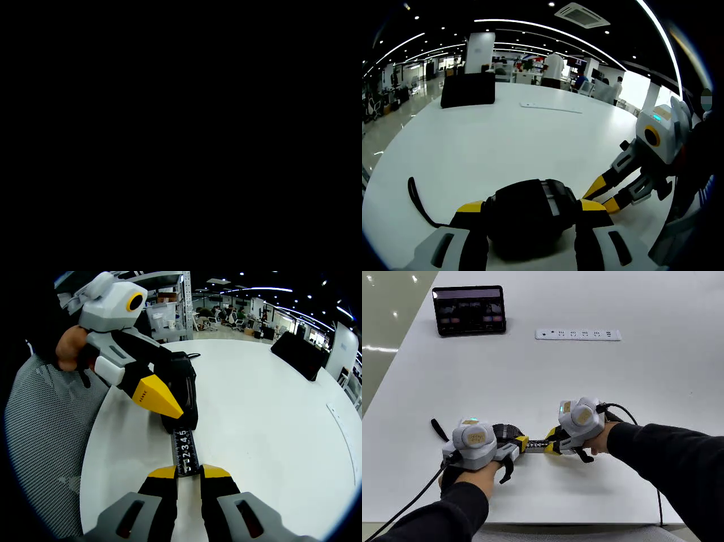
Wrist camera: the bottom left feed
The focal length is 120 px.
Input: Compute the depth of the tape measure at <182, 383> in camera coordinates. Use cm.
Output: 12.1
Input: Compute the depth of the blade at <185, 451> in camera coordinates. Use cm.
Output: 12.2
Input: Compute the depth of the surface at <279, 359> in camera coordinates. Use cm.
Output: 32.0
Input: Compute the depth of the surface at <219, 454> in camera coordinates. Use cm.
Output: 13.2
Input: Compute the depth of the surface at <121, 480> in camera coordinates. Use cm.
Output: 11.2
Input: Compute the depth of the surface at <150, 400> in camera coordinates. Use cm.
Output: 10.8
